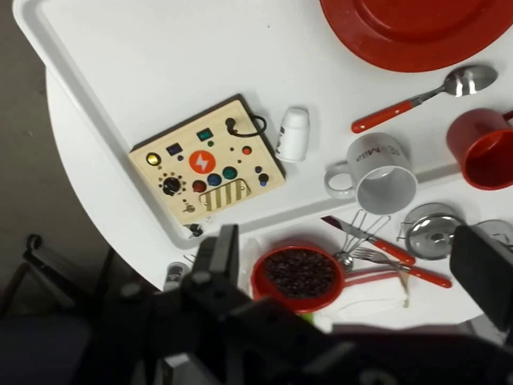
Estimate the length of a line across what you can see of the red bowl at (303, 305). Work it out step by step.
Real size ≈ 16.9 cm
Edges: (250, 279), (344, 279)
Apparent size = 344 − 250 = 94 px
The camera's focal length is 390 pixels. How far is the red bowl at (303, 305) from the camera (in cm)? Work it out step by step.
Distance from the camera = focal length × real size ÷ apparent size = 390 × 16.9 ÷ 94 = 70.1 cm
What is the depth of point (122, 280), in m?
1.941
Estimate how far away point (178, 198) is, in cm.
63.2
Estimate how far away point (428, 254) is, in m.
0.681
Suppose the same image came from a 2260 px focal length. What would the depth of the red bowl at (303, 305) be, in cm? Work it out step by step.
Distance from the camera = focal length × real size ÷ apparent size = 2260 × 16.9 ÷ 94 = 406.3 cm
